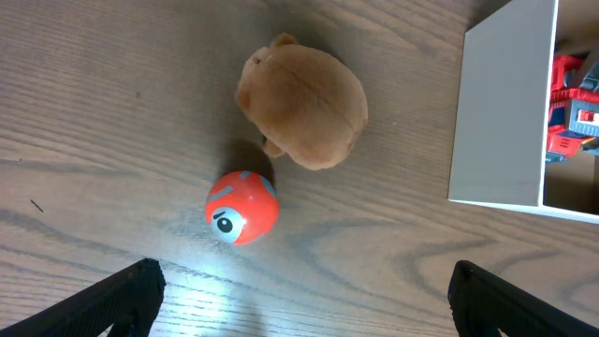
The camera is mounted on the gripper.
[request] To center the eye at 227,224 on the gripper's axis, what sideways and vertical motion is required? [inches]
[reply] To center the eye at 227,224 on the tool axis, the gripper moves 2.1 in to the left and 2.5 in down.
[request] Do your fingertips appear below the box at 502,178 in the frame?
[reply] Yes.
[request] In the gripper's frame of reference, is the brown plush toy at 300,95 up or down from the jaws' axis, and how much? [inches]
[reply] Shift 1.0 in up.
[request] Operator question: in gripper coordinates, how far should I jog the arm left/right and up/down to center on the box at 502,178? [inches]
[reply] To center the box at 502,178 on the tool axis, the gripper moves 6.4 in to the right and 1.7 in down.
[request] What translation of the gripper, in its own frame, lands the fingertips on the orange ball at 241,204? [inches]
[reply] It's 1.7 in to the left, 1.9 in down and 4.6 in forward.
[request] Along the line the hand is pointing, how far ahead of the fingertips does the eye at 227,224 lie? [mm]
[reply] Close to 112 mm.
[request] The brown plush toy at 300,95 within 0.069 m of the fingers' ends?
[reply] No.
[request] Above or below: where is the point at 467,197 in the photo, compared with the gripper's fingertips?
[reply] The point at 467,197 appears above the gripper's fingertips in the photo.
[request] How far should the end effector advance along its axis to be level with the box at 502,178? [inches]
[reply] Still 5.8 in.
